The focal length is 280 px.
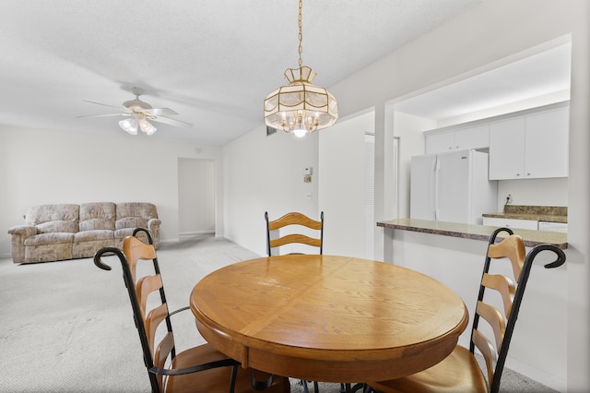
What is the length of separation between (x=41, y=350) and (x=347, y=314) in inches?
94.6

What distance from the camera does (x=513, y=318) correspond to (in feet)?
2.77

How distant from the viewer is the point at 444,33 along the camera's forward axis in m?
2.01

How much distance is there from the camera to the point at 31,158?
17.1ft

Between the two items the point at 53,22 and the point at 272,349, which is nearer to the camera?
the point at 272,349

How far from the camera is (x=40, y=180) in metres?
5.28

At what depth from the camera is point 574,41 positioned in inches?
56.8

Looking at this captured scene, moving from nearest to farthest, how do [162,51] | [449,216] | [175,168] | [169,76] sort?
1. [162,51]
2. [169,76]
3. [449,216]
4. [175,168]

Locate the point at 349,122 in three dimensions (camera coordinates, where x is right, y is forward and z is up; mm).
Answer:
(740, 3717, 1001)

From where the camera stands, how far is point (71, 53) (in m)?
2.37

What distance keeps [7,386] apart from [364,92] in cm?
341

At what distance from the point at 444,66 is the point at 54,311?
4.06 metres

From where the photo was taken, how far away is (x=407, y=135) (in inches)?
167

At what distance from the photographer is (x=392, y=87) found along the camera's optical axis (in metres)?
2.42

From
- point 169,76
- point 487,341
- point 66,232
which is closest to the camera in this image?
point 487,341

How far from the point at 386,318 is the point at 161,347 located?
34.3 inches

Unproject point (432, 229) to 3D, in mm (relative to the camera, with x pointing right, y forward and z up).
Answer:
(1018, 2035, -242)

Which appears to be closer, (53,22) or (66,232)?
(53,22)

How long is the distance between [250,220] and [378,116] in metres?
3.52

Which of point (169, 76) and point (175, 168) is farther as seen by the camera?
point (175, 168)

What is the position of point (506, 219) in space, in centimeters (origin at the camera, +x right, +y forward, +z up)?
(260, 339, -28)

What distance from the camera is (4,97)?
3490 millimetres

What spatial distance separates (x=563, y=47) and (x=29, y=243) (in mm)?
7152
